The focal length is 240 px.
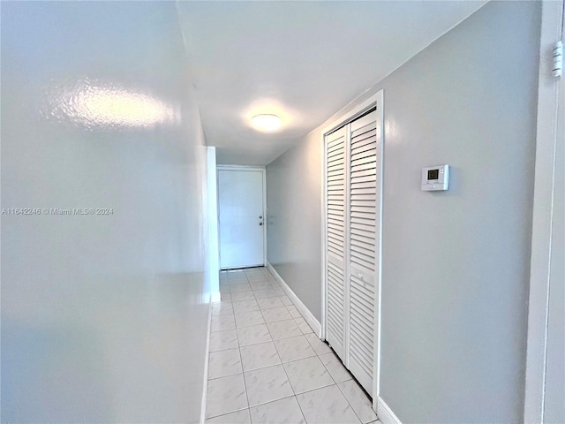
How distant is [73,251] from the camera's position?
0.94 ft

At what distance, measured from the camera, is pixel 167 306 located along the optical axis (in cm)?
70

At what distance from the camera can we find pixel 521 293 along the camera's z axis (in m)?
0.78

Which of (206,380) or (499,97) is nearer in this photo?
(499,97)

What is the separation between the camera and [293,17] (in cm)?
90

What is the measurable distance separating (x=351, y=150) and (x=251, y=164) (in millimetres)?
2961

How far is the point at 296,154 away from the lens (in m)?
2.88

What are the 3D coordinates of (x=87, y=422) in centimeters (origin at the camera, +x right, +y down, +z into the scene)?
(-24, 26, 30)

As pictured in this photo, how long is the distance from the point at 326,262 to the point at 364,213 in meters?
0.76

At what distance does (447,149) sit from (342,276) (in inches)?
48.9

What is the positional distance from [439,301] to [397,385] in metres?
0.62

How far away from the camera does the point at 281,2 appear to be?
833 millimetres

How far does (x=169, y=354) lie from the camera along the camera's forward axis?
721 millimetres

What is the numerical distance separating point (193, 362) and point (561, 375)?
1.40m

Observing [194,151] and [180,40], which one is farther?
[194,151]

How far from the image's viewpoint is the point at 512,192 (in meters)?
0.79

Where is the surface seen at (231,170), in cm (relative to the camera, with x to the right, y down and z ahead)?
(-97, -80, 456)

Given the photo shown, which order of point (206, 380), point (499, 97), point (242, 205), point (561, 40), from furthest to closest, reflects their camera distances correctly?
point (242, 205)
point (206, 380)
point (499, 97)
point (561, 40)

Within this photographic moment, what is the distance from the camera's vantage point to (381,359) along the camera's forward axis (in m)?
1.44

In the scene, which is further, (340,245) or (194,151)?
(340,245)

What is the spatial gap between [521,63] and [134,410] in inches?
54.1

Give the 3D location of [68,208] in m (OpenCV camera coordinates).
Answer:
(-0.25, 0.00, 0.28)

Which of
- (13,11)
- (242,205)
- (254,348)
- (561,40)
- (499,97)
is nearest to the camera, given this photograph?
(13,11)
